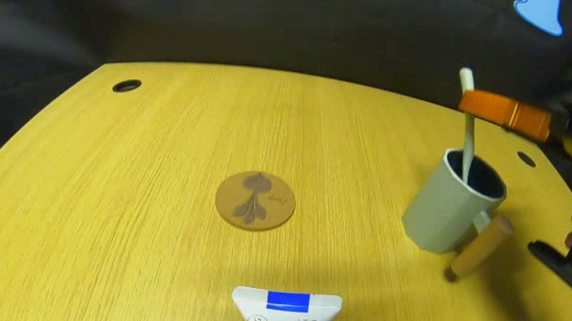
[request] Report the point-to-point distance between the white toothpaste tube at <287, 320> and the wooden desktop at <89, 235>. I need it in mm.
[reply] 238 mm
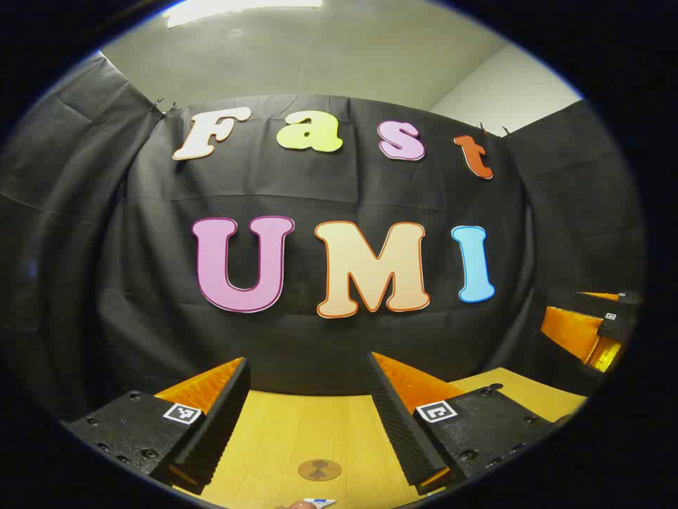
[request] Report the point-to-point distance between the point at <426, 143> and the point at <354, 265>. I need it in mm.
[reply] 621 mm
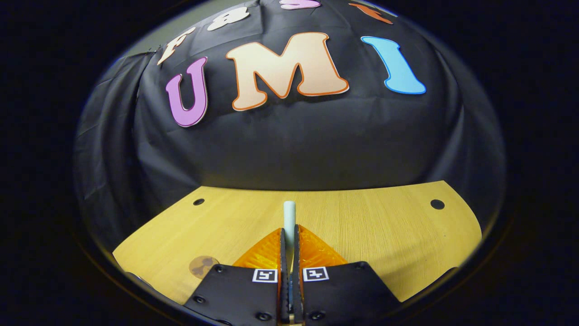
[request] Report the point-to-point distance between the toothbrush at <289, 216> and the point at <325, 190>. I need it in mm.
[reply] 381 mm
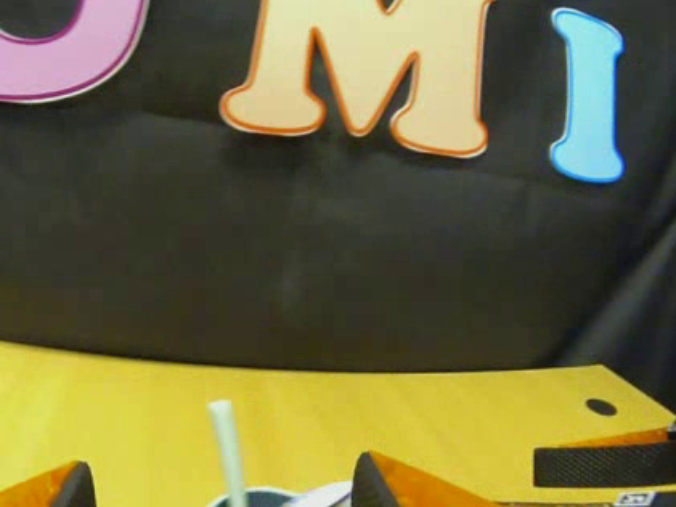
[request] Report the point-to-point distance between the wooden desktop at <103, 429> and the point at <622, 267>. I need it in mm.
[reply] 865 mm
